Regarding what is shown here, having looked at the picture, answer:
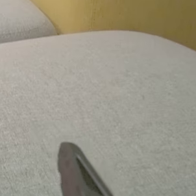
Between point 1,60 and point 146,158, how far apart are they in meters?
0.225

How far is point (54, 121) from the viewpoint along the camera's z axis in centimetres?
30.5

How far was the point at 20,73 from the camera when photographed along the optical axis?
0.381 meters

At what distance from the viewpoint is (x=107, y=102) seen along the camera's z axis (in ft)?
1.138

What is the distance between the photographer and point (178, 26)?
0.720 m

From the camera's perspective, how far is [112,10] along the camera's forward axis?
0.645m

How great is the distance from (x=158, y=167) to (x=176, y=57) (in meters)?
0.223

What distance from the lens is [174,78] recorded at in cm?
41.5

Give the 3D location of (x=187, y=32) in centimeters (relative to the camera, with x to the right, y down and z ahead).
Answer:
(16.7, -12.8, 73.9)

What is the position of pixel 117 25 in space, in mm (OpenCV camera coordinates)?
(31, -135, 658)

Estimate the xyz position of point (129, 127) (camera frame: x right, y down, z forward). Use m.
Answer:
(0.028, 0.028, 0.317)

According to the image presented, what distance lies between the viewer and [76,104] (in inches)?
13.22

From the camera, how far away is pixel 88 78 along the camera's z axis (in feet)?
1.272

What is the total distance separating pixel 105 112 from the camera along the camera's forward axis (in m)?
0.331

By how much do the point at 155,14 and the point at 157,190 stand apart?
0.483 meters

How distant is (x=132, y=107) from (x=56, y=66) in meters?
0.114
